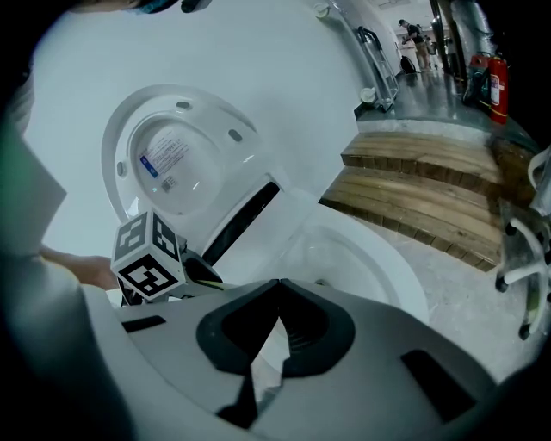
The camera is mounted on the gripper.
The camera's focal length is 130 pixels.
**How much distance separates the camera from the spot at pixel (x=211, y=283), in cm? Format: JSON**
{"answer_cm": 21.6}

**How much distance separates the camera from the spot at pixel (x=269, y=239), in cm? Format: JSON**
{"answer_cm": 35.5}

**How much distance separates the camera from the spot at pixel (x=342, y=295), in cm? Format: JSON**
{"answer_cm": 7.1}

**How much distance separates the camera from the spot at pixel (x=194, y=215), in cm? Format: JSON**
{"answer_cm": 27.2}

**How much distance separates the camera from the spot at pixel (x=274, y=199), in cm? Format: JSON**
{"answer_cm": 36.1}

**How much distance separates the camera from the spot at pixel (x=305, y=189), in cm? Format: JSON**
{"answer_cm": 76.0}

